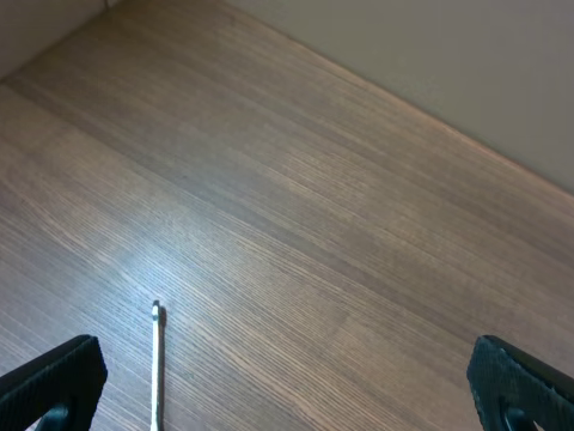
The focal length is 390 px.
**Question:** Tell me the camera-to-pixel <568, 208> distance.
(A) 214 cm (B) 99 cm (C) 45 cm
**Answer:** C

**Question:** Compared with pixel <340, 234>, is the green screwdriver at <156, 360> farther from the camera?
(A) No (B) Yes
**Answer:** A

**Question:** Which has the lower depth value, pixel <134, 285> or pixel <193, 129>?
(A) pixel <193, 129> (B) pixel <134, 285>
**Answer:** B

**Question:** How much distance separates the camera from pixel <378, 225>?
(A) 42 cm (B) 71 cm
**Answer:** A

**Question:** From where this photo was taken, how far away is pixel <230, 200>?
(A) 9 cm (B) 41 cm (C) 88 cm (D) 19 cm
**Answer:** B

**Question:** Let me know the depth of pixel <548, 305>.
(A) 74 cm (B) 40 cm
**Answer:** B

